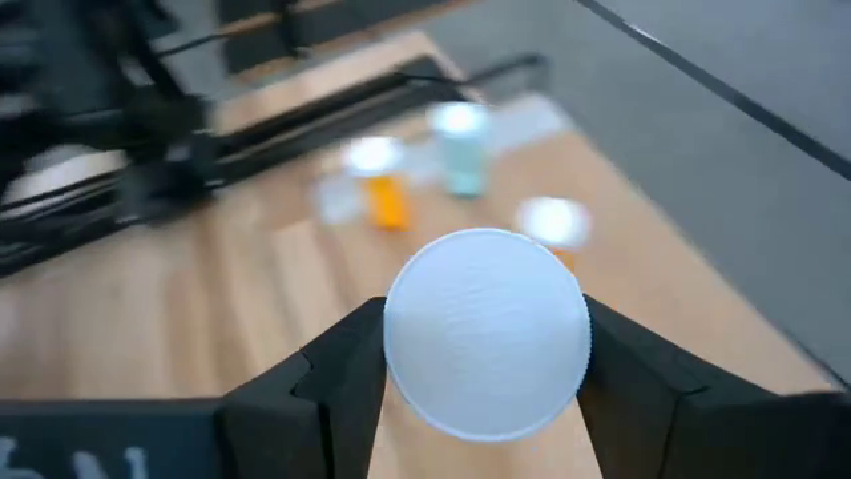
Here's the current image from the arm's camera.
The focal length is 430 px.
### open gripper how much for the white cap in cm? Leave out the unit.
4

